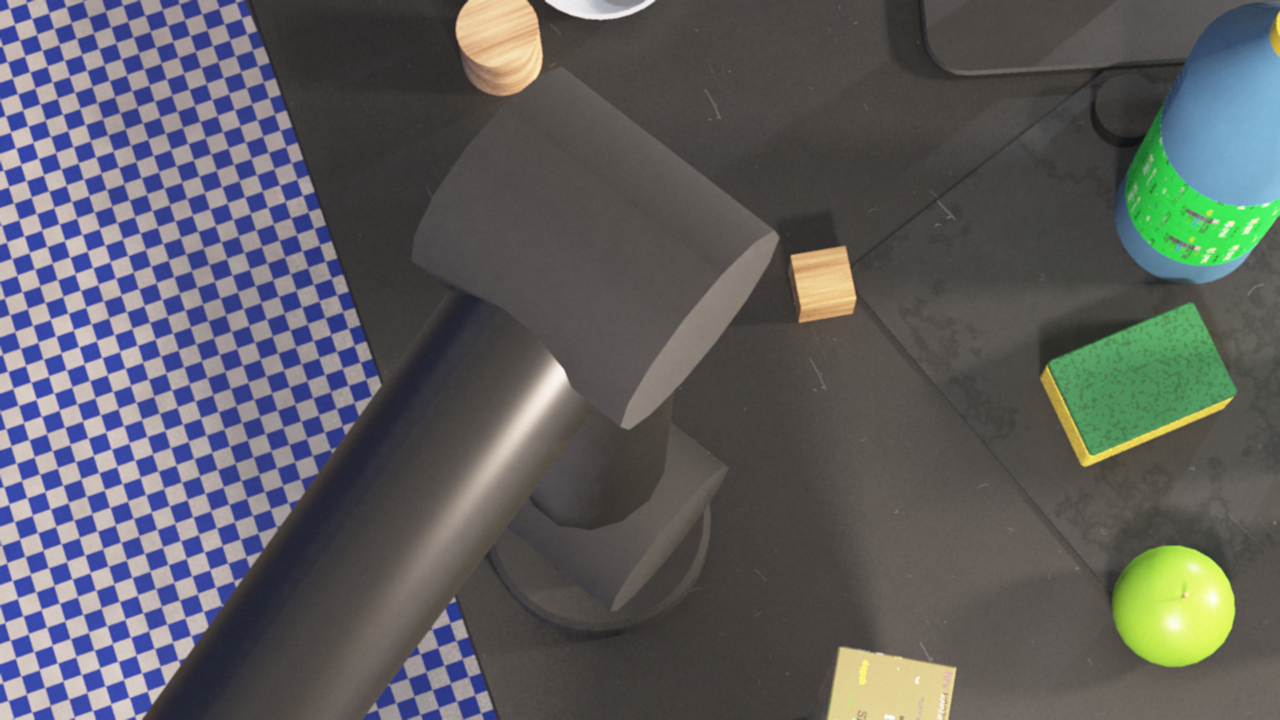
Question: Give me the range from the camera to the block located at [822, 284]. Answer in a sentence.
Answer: The depth is 1.56m.

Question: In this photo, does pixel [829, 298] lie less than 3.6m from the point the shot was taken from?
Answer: yes

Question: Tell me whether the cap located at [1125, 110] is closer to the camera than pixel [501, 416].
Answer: no

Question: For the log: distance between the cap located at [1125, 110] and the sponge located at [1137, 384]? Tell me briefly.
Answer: 0.17m

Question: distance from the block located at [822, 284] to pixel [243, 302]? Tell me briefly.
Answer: 0.94m

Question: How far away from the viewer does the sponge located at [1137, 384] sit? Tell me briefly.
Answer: Approximately 1.53m.

